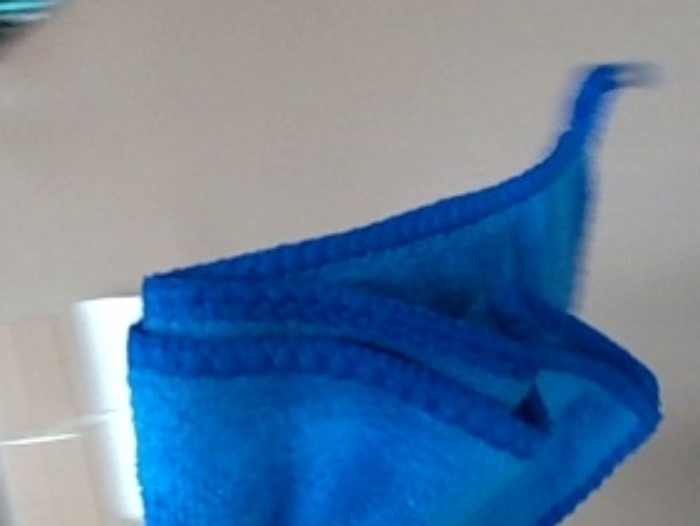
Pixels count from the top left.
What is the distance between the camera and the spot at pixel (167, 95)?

35 inches

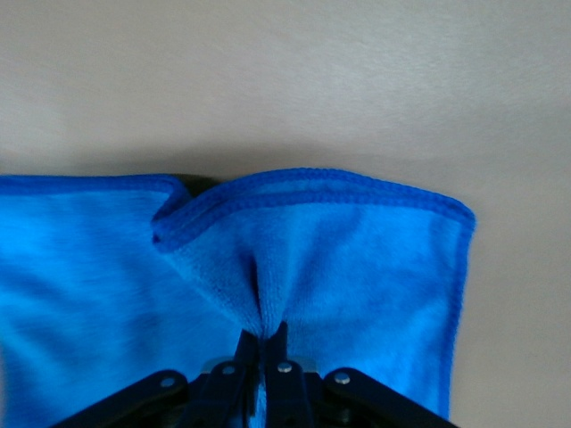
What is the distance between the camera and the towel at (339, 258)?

6 inches

